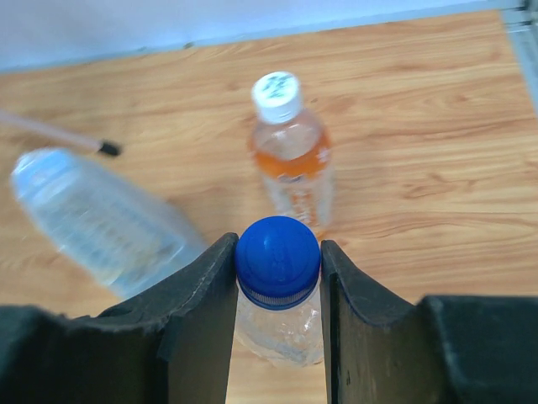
[INFO] the orange bottle seen at [295, 169] aperture needed: 0.061m
[INFO] shallower of the orange bottle seen at [295, 169] and the blue cap seen at [277, 261]: the blue cap
[INFO] depth reading for the white cap seen at [276, 93]: 0.235m
